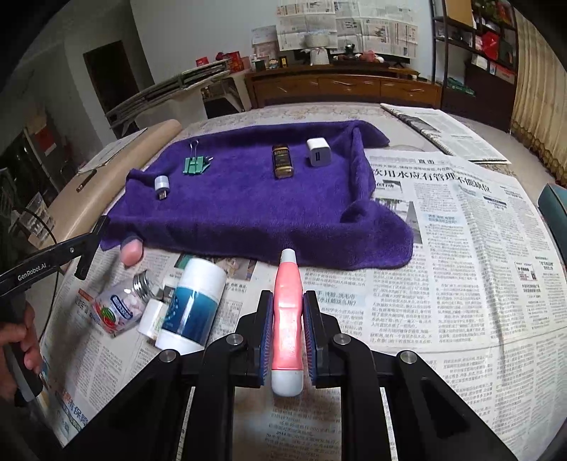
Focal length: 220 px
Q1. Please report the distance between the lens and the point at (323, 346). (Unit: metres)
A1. Approximately 0.073m

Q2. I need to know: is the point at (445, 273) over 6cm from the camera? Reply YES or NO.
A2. YES

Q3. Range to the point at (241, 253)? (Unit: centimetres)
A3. Approximately 18.7cm

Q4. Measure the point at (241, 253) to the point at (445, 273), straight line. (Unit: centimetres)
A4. Approximately 18.1cm

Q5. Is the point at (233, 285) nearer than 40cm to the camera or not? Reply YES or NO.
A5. YES

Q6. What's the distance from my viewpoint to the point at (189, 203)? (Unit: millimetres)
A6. Approximately 257mm

